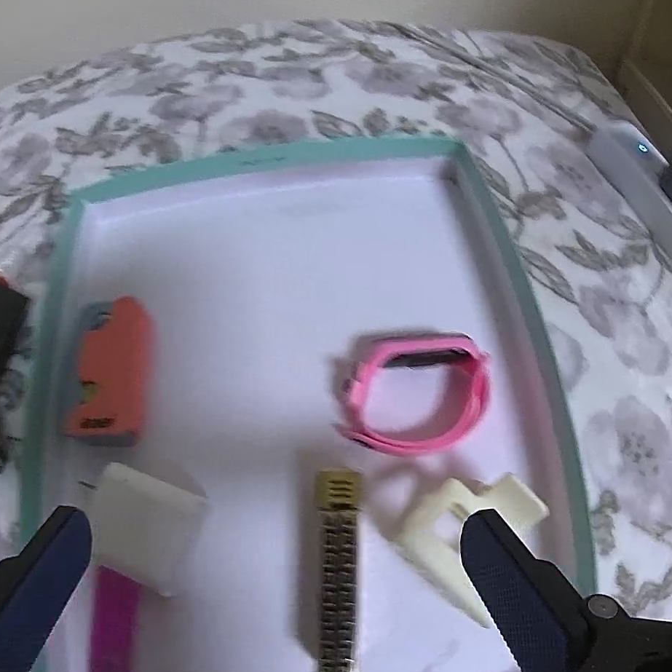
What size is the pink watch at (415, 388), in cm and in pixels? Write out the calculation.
Actual span ≈ 4.9 cm
Opposite edges: (415, 336), (415, 456)
Span in the image = 456 − 336 = 120 px
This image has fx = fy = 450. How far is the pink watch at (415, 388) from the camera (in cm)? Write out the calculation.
Distance = focal length × actual span ÷ span in the image = 450 × 4.9 ÷ 120 = 18.4 cm
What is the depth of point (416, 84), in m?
0.282
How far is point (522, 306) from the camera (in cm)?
18.3
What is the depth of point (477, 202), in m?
0.211
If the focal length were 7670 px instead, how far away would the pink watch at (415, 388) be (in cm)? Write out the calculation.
Distance = focal length × actual span ÷ span in the image = 7670 × 4.9 ÷ 120 = 313.2 cm
